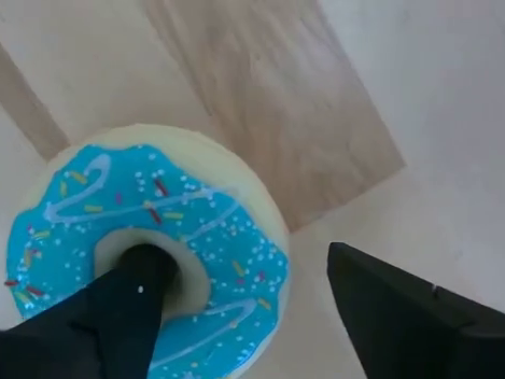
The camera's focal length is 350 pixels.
[INFO] the donut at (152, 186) left-right relation to gripper: left
[INFO] the donut observed depth: 8.6 centimeters
[INFO] up-down alignment to the donut, tool frame: 2.7 centimeters up
